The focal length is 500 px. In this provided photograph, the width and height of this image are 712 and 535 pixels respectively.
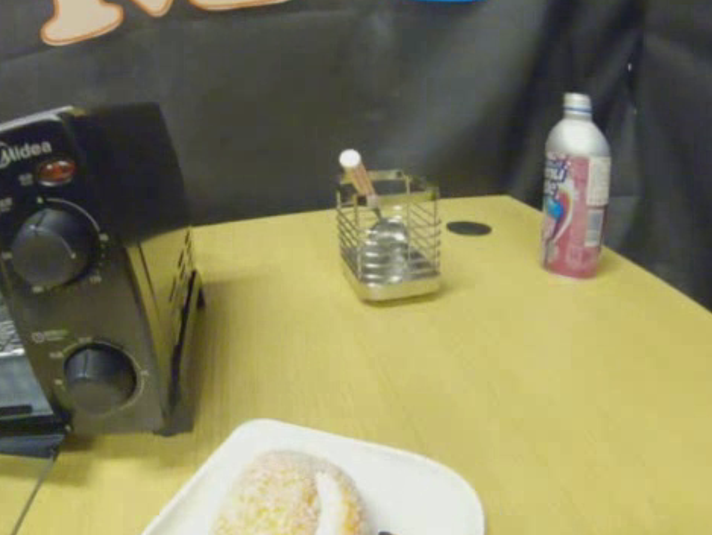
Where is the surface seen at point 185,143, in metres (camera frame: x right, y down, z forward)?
(-0.219, -0.199, 0.628)

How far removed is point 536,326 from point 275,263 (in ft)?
0.885

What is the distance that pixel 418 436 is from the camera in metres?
0.252

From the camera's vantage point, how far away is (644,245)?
2.770 ft

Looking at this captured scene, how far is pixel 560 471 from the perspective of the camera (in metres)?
0.221

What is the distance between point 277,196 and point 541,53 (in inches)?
18.78

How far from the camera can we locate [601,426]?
0.829 feet

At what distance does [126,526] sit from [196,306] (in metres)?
0.227

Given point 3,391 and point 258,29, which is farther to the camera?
point 258,29

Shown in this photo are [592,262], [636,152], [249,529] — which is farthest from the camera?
[636,152]

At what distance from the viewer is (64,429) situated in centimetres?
21.8

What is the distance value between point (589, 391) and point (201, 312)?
0.313 metres

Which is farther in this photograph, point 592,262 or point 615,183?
point 615,183

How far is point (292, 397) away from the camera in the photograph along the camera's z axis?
11.36 inches

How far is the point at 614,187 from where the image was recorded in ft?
2.598

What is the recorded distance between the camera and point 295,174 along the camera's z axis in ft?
2.214

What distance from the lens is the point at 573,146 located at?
1.318 feet

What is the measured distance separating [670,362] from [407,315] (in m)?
0.213

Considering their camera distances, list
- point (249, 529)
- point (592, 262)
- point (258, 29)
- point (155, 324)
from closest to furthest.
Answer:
point (249, 529)
point (155, 324)
point (592, 262)
point (258, 29)

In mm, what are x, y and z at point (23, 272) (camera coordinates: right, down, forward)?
(-135, -3, 172)

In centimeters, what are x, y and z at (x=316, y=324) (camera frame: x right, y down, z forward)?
(-3.0, 5.0, 37.7)

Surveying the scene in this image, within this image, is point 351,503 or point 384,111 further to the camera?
point 384,111

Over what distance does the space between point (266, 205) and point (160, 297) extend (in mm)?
455
